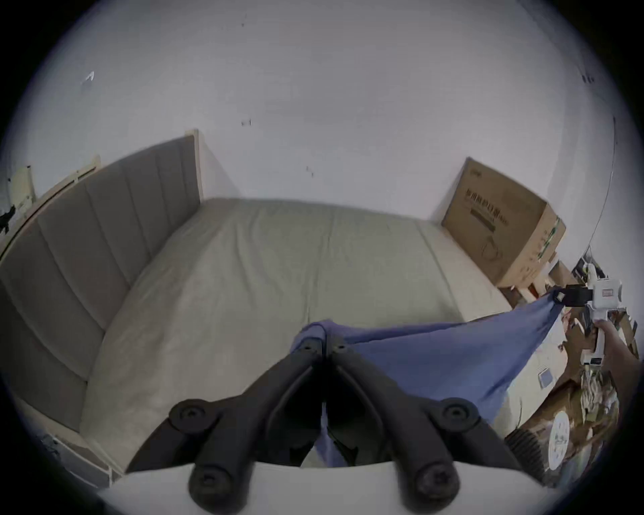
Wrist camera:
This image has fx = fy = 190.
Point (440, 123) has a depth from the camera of 72.2 cm.
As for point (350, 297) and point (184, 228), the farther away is point (184, 228).
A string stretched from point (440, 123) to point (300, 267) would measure 103.9 cm.
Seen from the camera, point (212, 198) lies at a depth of 92.3 cm.
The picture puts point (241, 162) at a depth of 83.0 cm.
